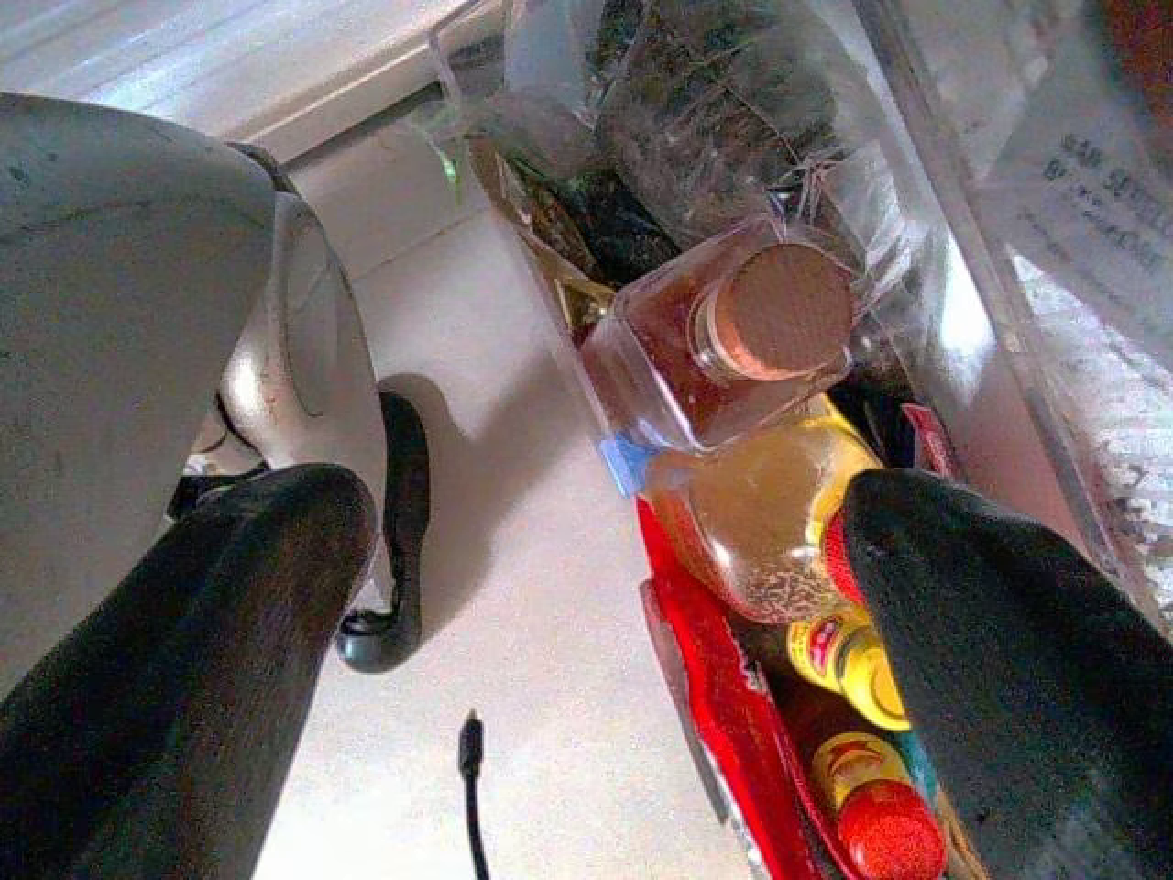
1. The tan lid at (779, 316) width?
3.7 centimetres
2. depth of the tan lid at (779, 316)
19.3 centimetres
